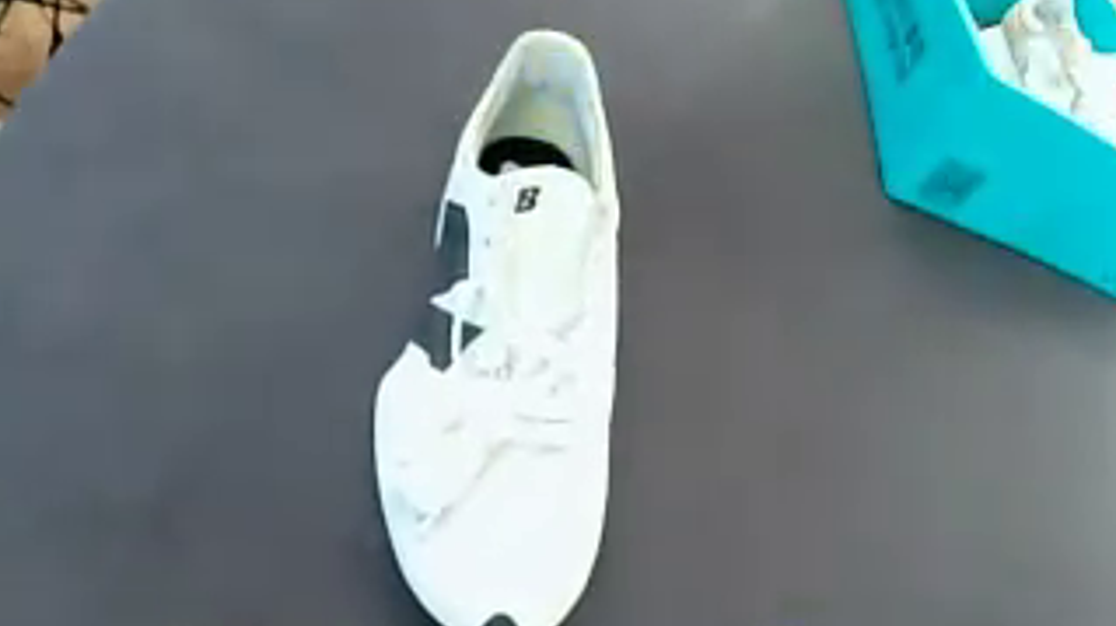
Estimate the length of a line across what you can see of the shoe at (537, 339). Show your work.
True size ≈ 8.4 cm
Edges: (428, 331), (616, 345)
Size in the image = √((616 − 428)² + (345 − 331)²) = 189 px
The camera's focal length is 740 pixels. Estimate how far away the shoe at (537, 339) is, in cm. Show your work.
Distance = focal length × true size ÷ size in the image = 740 × 8.4 ÷ 189 = 32.9 cm
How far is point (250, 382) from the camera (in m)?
0.37
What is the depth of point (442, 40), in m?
0.49
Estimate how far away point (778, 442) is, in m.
0.39
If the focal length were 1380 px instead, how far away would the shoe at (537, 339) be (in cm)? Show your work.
Distance = focal length × true size ÷ size in the image = 1380 × 8.4 ÷ 189 = 61.3 cm
